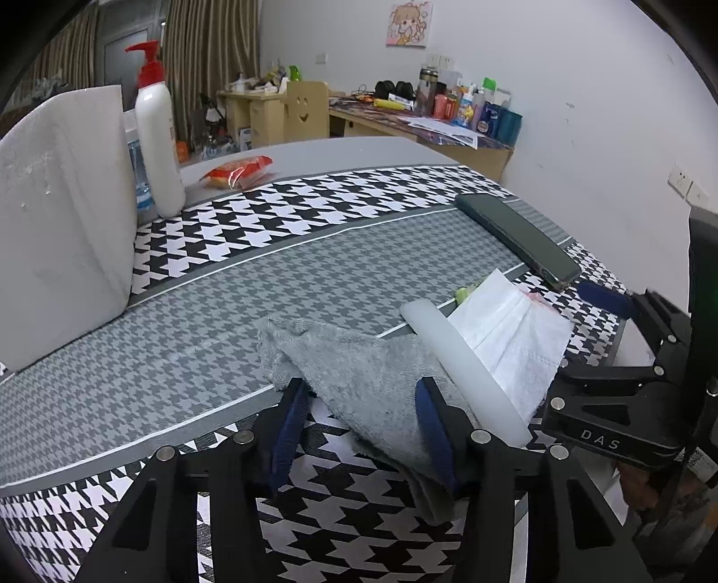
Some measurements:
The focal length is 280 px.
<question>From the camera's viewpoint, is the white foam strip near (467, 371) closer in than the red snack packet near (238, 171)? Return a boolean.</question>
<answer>true</answer>
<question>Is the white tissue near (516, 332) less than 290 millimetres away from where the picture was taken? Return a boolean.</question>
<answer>true</answer>
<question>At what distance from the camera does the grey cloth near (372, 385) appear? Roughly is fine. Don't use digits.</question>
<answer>one hundred twenty-one millimetres</answer>
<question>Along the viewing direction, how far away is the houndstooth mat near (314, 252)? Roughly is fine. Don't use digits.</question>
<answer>two hundred six millimetres</answer>
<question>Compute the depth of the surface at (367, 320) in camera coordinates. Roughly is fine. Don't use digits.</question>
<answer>one hundred sixty-eight millimetres</answer>
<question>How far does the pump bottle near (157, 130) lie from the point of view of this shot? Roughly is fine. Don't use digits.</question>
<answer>one hundred fifty-six millimetres</answer>
